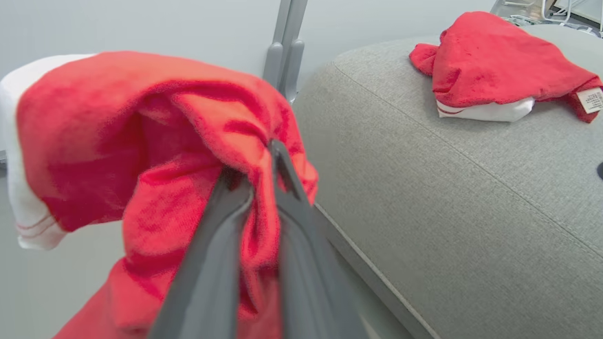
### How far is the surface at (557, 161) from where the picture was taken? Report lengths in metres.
0.411 m

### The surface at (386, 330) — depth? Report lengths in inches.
23.1 in

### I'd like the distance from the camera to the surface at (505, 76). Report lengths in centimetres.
41.1 cm

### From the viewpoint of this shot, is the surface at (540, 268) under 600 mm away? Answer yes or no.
yes

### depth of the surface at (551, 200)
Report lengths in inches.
15.1 in

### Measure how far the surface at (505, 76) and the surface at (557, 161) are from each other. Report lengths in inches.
4.3 in

